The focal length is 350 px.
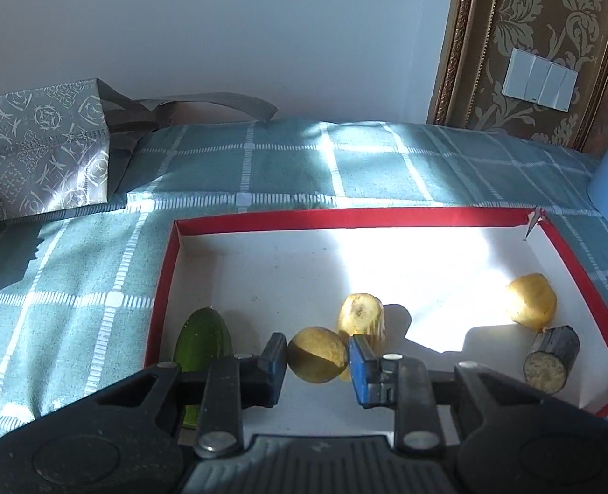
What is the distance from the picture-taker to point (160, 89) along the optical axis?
20.11 inches

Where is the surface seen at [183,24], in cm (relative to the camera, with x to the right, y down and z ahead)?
(-19.3, -35.0, 44.3)

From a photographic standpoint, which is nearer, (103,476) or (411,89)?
(103,476)

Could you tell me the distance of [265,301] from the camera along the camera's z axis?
225 mm

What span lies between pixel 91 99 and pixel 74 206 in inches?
3.89

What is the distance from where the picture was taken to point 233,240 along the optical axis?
0.824 ft

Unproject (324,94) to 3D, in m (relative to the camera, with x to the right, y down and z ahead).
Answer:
(0.032, -0.260, 0.552)

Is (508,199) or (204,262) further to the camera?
(508,199)

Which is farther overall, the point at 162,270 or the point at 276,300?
the point at 276,300

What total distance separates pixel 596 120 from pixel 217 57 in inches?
29.78

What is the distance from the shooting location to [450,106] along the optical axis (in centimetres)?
48.9

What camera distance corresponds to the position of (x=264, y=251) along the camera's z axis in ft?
0.826

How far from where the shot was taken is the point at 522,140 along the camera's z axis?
47.6 cm

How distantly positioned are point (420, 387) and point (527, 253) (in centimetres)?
25.9

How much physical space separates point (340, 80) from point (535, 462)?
0.589m

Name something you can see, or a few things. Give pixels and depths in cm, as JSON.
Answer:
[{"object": "dark eggplant chunk", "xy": [553, 364], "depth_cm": 16.6}, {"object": "red tray", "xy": [606, 315], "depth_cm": 18.6}, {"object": "small round yellow fruit", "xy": [318, 360], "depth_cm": 13.9}, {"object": "grey patterned bag", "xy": [32, 152], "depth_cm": 25.3}]

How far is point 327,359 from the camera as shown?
0.139 m

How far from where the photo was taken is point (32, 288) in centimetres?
22.2
